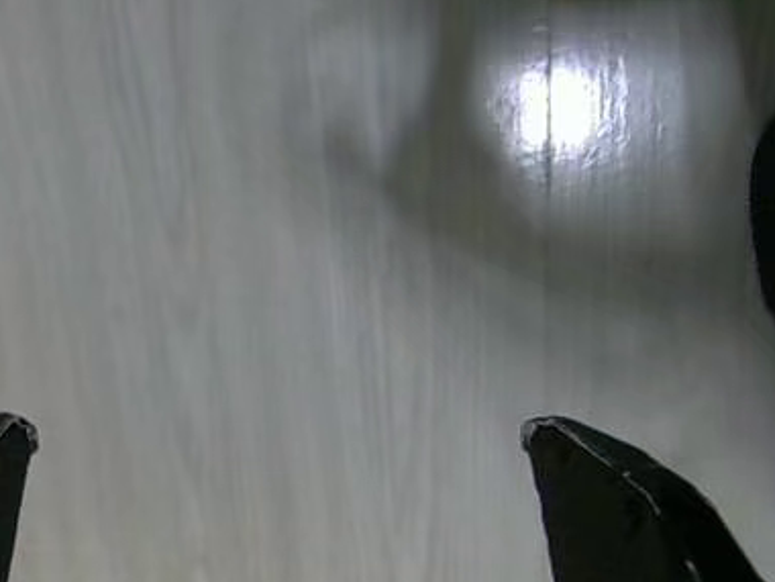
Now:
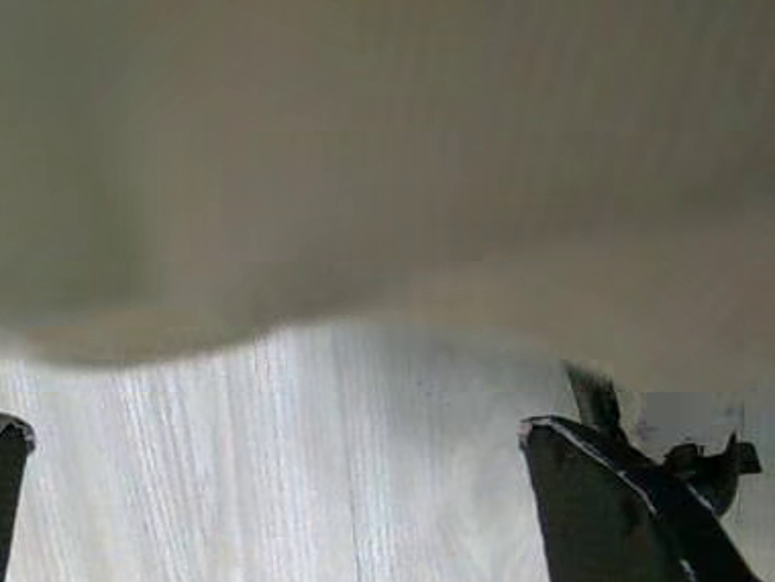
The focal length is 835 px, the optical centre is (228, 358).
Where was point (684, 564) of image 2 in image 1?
on the gripper
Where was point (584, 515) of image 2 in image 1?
on the gripper
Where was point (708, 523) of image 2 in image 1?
on the gripper
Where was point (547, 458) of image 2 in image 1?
on the gripper
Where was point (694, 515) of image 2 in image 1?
on the gripper
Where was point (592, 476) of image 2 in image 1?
on the gripper
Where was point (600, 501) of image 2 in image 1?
on the gripper
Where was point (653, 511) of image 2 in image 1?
on the gripper
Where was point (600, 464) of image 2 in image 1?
on the gripper
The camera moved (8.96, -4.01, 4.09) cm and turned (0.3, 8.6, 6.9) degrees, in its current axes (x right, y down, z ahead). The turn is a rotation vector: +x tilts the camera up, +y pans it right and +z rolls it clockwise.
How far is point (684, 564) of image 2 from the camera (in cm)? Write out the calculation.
Match in image 1: it moves with the camera, so can't triangulate
Estimated depth ~ 7.5 cm
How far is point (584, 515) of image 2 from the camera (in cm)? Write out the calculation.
Match in image 1: it moves with the camera, so can't triangulate
Estimated depth ~ 9.4 cm
